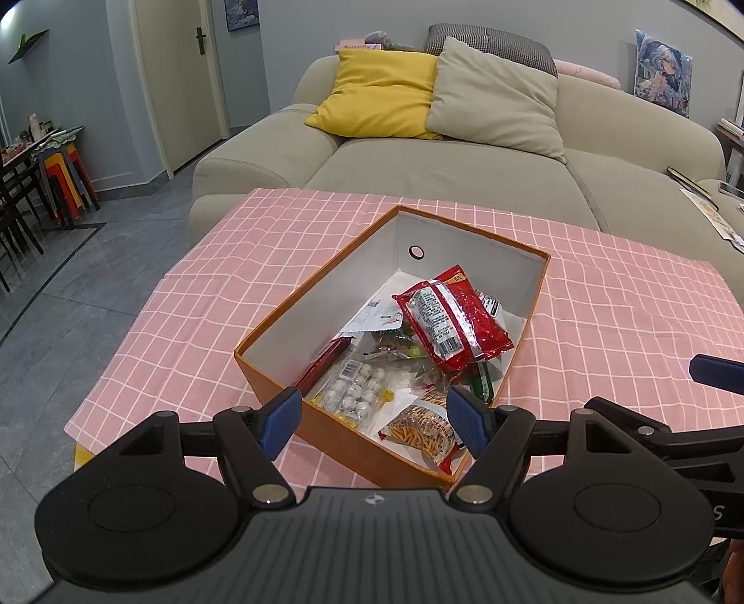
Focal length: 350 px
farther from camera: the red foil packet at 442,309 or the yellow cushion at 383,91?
My answer is the yellow cushion.
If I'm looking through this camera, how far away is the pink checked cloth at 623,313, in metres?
Approximately 0.445 metres.
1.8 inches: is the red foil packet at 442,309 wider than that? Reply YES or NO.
YES
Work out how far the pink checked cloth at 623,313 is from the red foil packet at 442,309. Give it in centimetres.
~33.5 centimetres
